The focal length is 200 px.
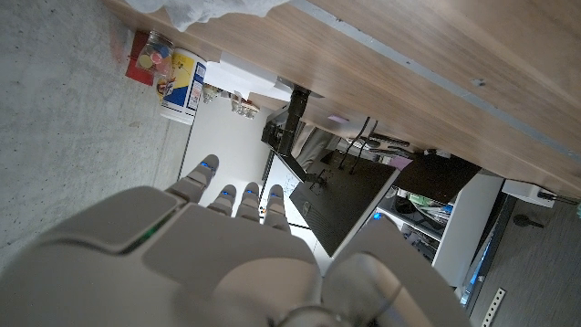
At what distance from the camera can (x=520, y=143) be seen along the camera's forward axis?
39.9 cm

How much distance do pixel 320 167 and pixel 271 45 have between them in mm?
799

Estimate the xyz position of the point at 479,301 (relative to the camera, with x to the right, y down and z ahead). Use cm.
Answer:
(142.6, 96.7, 153.8)

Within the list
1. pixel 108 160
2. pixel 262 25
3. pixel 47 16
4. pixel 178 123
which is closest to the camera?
pixel 262 25

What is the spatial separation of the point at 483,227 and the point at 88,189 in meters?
2.408

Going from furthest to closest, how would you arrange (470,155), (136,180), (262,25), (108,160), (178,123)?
(178,123), (136,180), (108,160), (470,155), (262,25)

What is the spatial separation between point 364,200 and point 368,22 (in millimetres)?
589

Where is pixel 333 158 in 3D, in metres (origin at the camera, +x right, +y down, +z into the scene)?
(0.221, -0.023, 1.047)

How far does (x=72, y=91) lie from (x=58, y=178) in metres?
0.208

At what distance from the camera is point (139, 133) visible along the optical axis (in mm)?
901

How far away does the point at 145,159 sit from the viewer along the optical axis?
104.8cm

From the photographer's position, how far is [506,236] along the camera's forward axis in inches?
58.79

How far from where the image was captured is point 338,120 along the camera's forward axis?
34.72 inches

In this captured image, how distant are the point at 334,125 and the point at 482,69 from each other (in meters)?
0.821

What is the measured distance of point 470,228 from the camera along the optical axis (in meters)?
1.584

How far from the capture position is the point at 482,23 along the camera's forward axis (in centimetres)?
17.7

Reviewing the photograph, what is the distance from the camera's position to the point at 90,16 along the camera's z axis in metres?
0.485

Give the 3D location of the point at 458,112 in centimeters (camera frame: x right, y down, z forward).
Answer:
(29.0, -8.1, 35.9)

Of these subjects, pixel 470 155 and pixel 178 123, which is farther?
pixel 178 123

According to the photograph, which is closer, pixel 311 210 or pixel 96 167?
pixel 96 167

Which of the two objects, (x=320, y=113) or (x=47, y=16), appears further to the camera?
(x=320, y=113)

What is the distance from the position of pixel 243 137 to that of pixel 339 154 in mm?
1314

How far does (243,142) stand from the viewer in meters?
2.103
